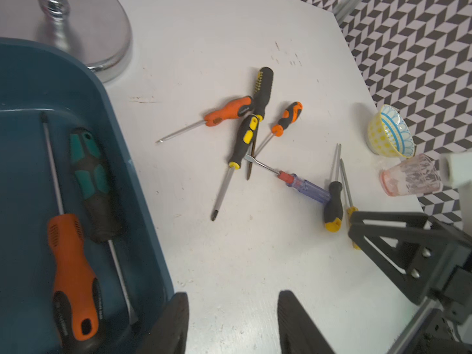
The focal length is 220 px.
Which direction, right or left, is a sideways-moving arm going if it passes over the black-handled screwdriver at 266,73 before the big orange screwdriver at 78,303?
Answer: left
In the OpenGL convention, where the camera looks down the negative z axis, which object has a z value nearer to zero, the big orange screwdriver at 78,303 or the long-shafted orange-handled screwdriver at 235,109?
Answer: the big orange screwdriver
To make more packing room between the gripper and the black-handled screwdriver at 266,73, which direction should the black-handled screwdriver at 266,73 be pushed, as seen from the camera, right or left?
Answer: right
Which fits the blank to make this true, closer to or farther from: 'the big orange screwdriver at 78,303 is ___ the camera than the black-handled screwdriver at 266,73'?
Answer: closer to
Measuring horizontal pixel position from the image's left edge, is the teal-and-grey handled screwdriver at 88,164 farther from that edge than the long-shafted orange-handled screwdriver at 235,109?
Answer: no
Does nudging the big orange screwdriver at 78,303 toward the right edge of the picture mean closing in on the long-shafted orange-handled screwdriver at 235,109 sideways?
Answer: yes
